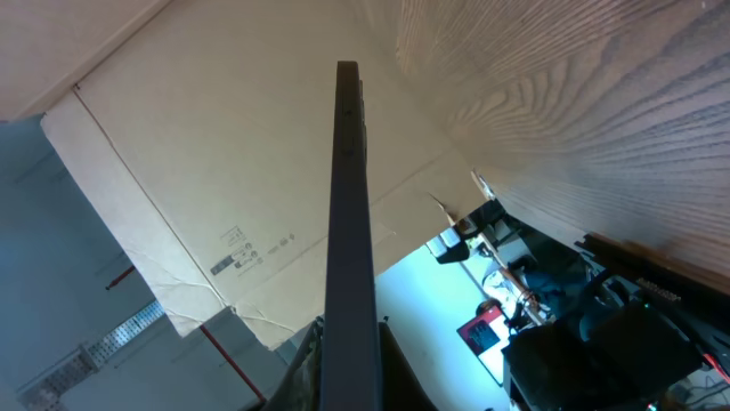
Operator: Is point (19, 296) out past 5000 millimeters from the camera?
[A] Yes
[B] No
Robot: [B] No
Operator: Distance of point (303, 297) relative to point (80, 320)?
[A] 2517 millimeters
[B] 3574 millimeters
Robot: [A] 2517 millimeters
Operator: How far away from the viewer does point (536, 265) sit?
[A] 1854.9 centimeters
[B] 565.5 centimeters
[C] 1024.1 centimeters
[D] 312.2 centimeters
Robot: [D] 312.2 centimeters
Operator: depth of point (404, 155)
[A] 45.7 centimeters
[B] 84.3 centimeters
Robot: [B] 84.3 centimeters
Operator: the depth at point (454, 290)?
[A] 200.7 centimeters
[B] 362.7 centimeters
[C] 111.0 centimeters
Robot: [B] 362.7 centimeters
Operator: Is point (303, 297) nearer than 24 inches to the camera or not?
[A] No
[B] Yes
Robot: [A] No
